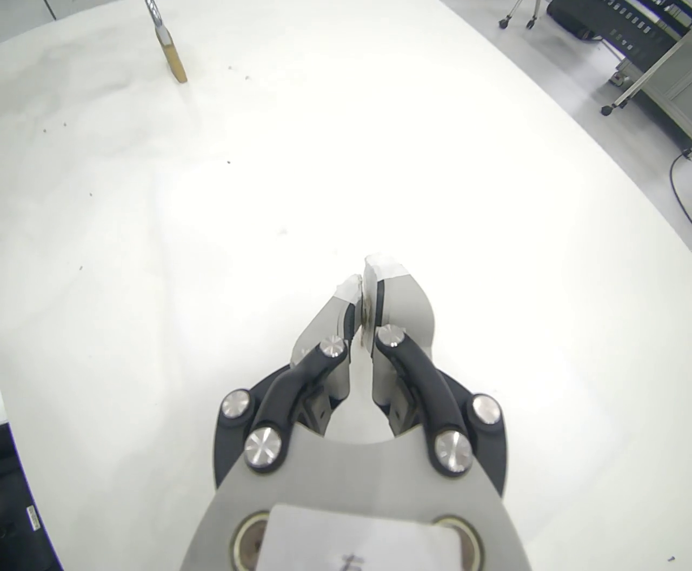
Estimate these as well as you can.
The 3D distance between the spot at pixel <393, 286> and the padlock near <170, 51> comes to 30 centimeters.
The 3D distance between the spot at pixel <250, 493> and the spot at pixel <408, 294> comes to 8 centimeters.
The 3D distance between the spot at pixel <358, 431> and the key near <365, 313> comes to 9 centimeters.
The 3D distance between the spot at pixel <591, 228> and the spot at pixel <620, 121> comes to 239 centimeters.
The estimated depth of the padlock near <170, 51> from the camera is 21 centimeters.
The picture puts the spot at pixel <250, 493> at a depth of 5 centimeters.
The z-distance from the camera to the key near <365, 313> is 12 centimeters.
